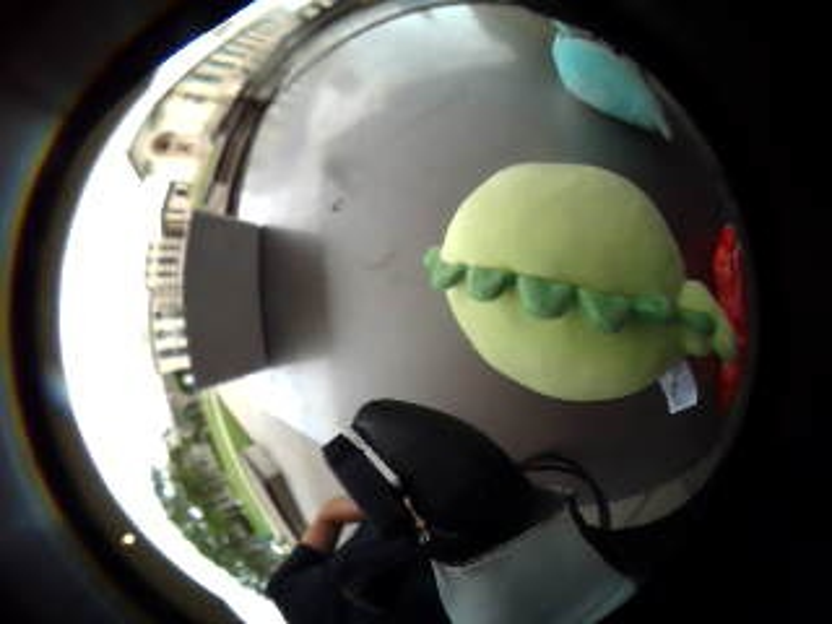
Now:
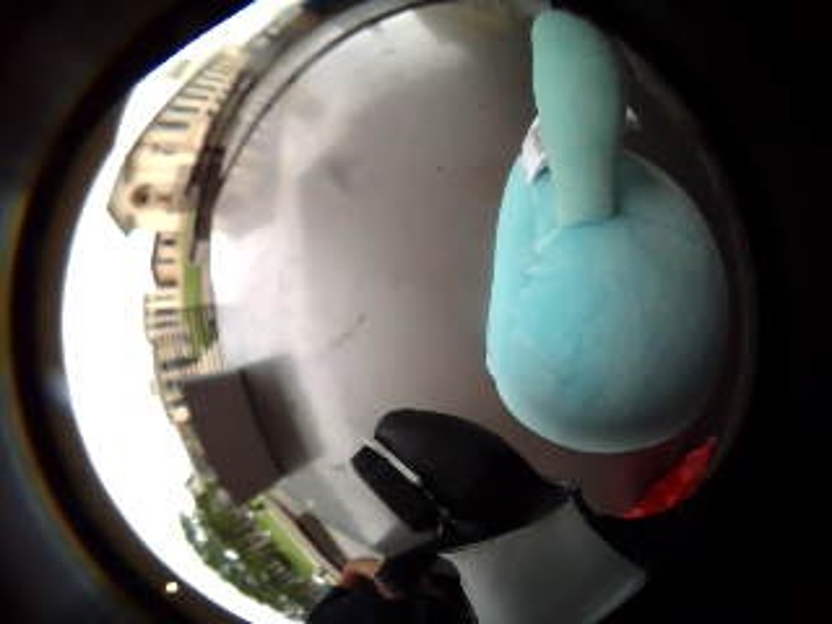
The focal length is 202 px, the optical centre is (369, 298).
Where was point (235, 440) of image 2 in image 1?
[228, 307]
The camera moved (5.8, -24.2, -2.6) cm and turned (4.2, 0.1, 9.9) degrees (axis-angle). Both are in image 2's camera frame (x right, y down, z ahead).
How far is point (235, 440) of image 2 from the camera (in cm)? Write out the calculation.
Match in image 1: (228, 307)
Lens distortion: too large to triangulate
Depth ≈ 34.0 cm
